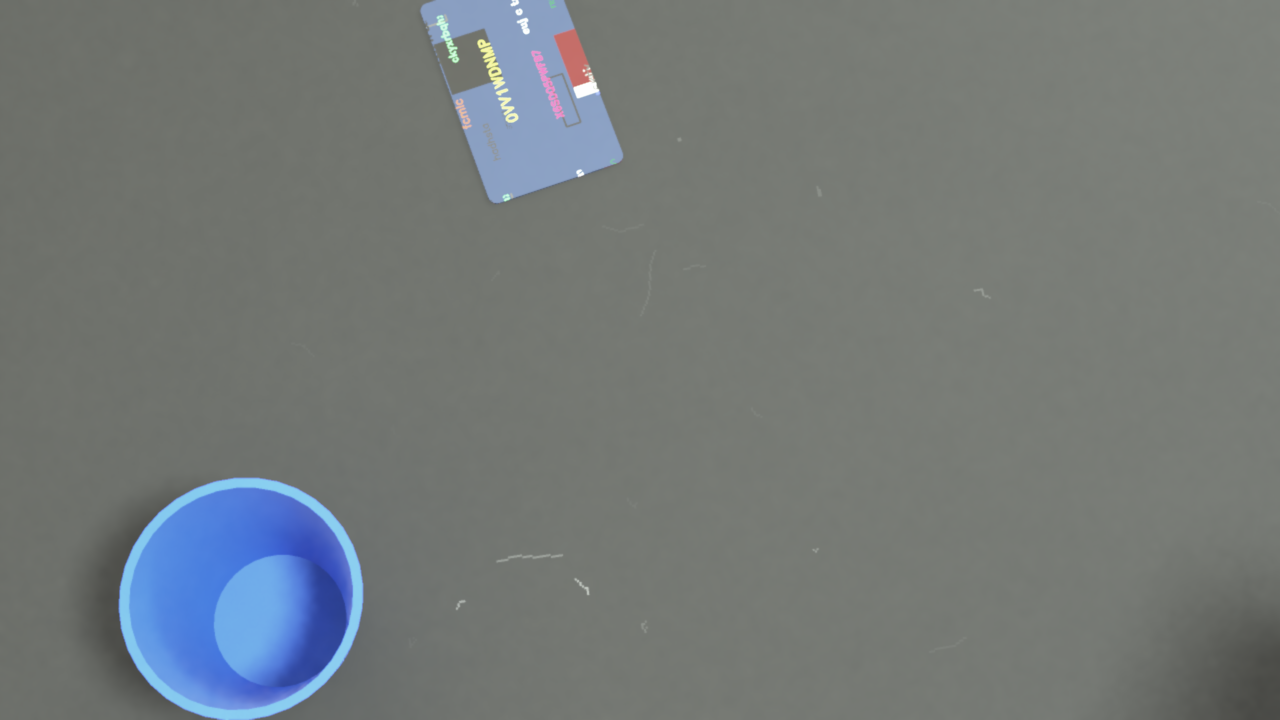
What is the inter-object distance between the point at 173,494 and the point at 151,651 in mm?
97

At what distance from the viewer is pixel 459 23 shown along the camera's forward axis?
2.294ft

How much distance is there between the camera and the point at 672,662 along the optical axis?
64.7 cm

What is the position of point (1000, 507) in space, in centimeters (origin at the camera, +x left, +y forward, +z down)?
(-13.3, 66.5, 5.4)

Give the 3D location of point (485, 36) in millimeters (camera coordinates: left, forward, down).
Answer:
(60, 698, -125)

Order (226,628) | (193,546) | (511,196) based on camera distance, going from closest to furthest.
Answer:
(193,546) < (226,628) < (511,196)

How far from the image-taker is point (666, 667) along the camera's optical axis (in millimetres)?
646

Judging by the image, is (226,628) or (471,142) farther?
(471,142)

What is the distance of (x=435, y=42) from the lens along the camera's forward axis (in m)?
0.70

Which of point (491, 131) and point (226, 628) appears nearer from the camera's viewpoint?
point (226, 628)

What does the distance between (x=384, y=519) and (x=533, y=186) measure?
0.14 m

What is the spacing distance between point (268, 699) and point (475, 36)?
267 millimetres

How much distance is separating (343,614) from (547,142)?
193mm

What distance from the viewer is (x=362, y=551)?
0.65m

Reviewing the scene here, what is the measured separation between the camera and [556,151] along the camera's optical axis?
2.259ft

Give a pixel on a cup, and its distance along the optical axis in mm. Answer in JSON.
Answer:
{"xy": [241, 599], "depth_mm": 642}

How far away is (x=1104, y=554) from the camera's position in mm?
662

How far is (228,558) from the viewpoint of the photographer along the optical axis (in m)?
0.63
